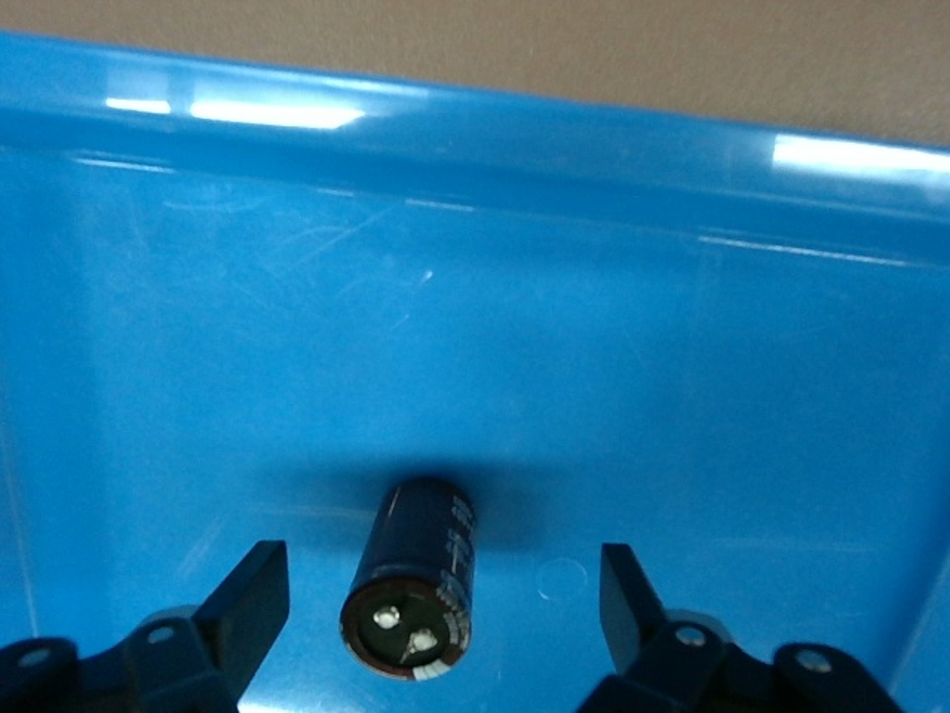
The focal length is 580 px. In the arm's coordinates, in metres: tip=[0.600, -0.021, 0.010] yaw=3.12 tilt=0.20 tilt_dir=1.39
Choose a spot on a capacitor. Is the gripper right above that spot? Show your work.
Capacitor: pixel (411, 581)
Going straight down, the gripper lands at: (443, 580)
Gap right in the picture ≈ -0.004 m
Gap up in the picture ≈ 0.025 m
Picture right, in the arm's axes = (cos(yaw), sin(yaw)) = (cos(3.12), sin(3.12)) = (-1.000, 0.022)
Picture up, in the arm's axes = (-sin(yaw), cos(yaw)) = (-0.022, -1.000)
Move = gap right × picture right + gap up × picture up = -0.004 × (-1.000, 0.022) + 0.025 × (-0.022, -1.000) = (0.003, -0.025) m
Goal = tip + move = (0.600, -0.021) + (0.003, -0.025) = (0.603, -0.046) m
Distance to move = √(0.003² + (-0.025)²) = 0.025 m
Lined up (within 0.02 m)? 0.025 ≥ 0.02, so no
